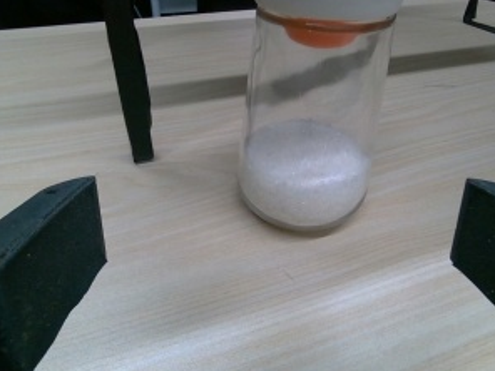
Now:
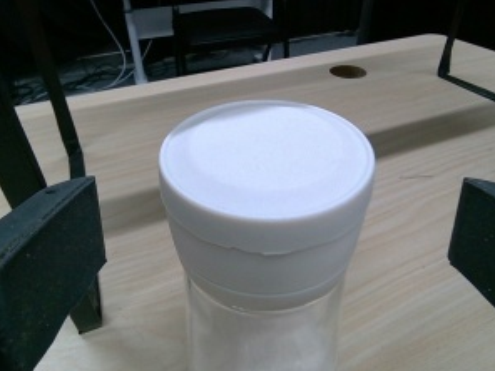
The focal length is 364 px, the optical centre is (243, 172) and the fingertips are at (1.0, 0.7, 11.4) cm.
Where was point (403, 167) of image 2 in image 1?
[429, 79]
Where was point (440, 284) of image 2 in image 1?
[461, 152]
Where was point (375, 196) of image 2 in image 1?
[399, 95]
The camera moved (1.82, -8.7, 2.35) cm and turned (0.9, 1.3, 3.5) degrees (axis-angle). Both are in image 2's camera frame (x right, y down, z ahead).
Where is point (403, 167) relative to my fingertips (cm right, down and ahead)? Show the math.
Match in image 1: (429, 79)
Lens distortion: small
Without the rotation = (429, 79) rotated by (-0.9, -1.3, -3.5) degrees = (412, 75)
Parallax in y = 75 − 167 = -92 px
Pixels from centre = 75 − 172 = -97 px
Depth = (focal length × move down − pixels from centre × move ahead) / parallax = (364 × (-8.7) − (-97) × 2.35) / (-92) = (-3166.8 − (-227.95)) / (-92) = -2938.85 / (-92) = 31.9 cm
Right of the camera = (x − centre x) × depth / focal length = (403 − 243) × 31.9 / 364 = 14.0 cm
Down from the camera = (y − centre y) × depth / focal length = (167 − 172) × 31.9 / 364 = -0.4 cm
From the fingertips = (right, down, depth) − fingertips = (14.0, -0.4, 31.9) − (1.0, 0.7, 11.4) = (13.0, -1.1, 20.5) cm
Between the fingers? no
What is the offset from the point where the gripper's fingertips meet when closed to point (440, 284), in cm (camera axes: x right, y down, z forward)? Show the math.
Match in image 1: (461, 152)
Lens distortion: small
Without the rotation = (461, 152) rotated by (-0.9, -1.3, -3.5) degrees = (448, 145)
Parallax in y = 145 − 284 = -139 px
Pixels from centre = 145 − 172 = -27 px
Depth = (focal length × move down − pixels from centre × move ahead) / parallax = (364 × (-8.7) − (-27) × 2.35) / (-139) = (-3166.8 − (-63.45)) / (-139) = -3103.35 / (-139) = 22.3 cm
Right of the camera = (x − centre x) × depth / focal length = (440 − 243) × 22.3 / 364 = 12.1 cm
Down from the camera = (y − centre y) × depth / focal length = (284 − 172) × 22.3 / 364 = 6.9 cm
From the fingertips = (right, down, depth) − fingertips = (12.1, 6.9, 22.3) − (1.0, 0.7, 11.4) = (11.1, 6.2, 10.9) cm
Between the fingers? no
